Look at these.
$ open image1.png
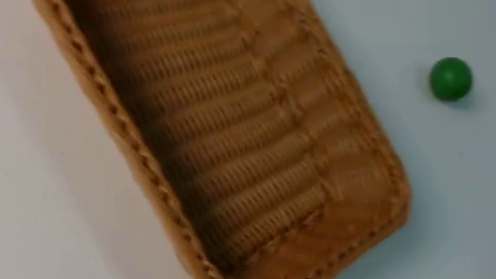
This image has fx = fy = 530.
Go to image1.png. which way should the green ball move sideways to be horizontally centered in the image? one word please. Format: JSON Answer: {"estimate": "left"}
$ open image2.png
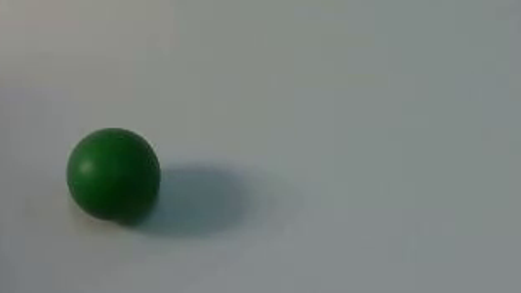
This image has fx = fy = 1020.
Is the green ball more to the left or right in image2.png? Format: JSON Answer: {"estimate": "left"}
